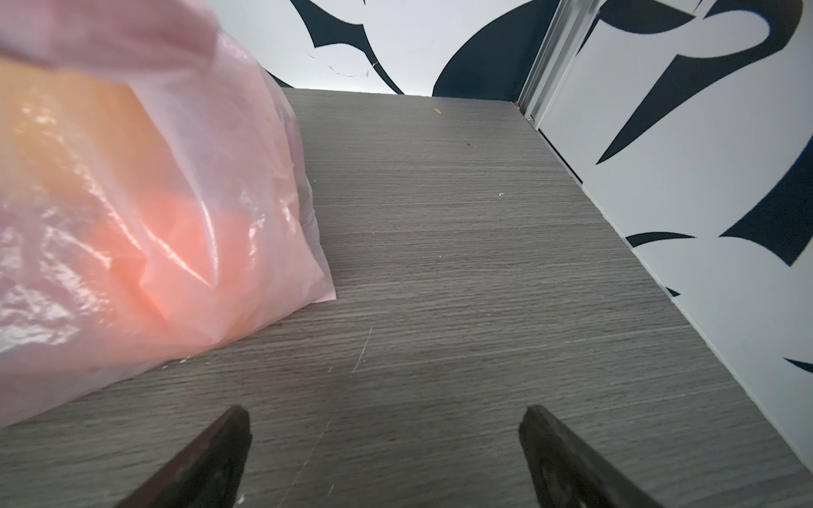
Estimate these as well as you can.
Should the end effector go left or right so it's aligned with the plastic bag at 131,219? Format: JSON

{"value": "left"}

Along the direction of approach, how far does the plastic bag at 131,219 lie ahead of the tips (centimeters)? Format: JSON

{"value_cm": 2.0}

